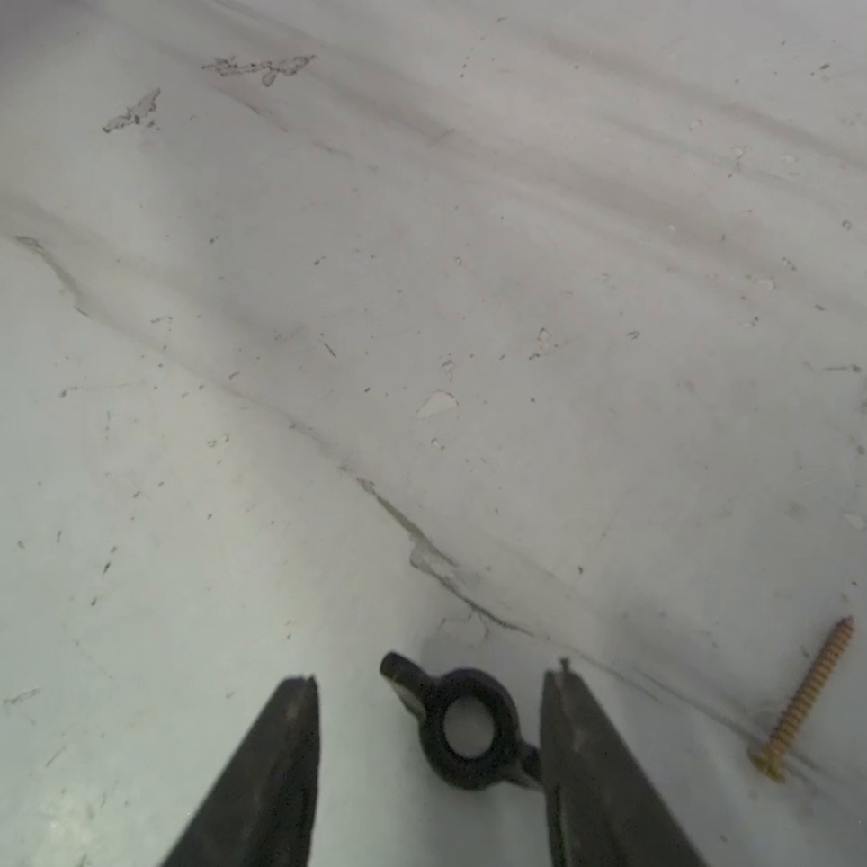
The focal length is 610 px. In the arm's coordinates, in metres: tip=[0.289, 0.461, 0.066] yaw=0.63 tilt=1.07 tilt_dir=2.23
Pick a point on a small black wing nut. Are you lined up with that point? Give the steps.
Small black wing nut: pixel (466, 731)
Going straight down, the gripper lands at: (425, 731)
Offset right in the picture ≈ 0.009 m
Offset up in the picture ≈ 0.001 m
Picture right, in the arm's axes = (cos(yaw), sin(yaw)) = (cos(0.63), sin(0.63)) = (0.808, 0.589)
Picture up, in the arm's axes = (-sin(yaw), cos(yaw)) = (-0.589, 0.808)
Move = offset right × picture right + offset up × picture up = 0.009 × (0.808, 0.589) + 0.001 × (-0.589, 0.808) = (0.007, 0.006) m
New position = tip + move = (0.289, 0.461) + (0.007, 0.006) = (0.296, 0.467) m
Length of the move = √(0.007² + 0.006²) = 0.009 m
Lined up (within 0.02 m)? 0.009 < 0.02, so yes
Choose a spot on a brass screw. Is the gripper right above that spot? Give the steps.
Brass screw: pixel (801, 703)
Going straight down, the gripper lands at: (425, 731)
Offset right in the picture ≈ 0.080 m
Offset up in the picture ≈ 0.004 m
Picture right, in the arm's axes = (cos(yaw), sin(yaw)) = (cos(0.63), sin(0.63)) = (0.808, 0.589)
Picture up, in the arm's axes = (-sin(yaw), cos(yaw)) = (-0.589, 0.808)
Move = offset right × picture right + offset up × picture up = 0.080 × (0.808, 0.589) + 0.004 × (-0.589, 0.808) = (0.062, 0.050) m
New position = tip + move = (0.289, 0.461) + (0.062, 0.050) = (0.351, 0.511) m
Length of the move = √(0.062² + 0.050²) = 0.080 m
Lined up (within 0.02 m)? 0.080 ≥ 0.02, so no
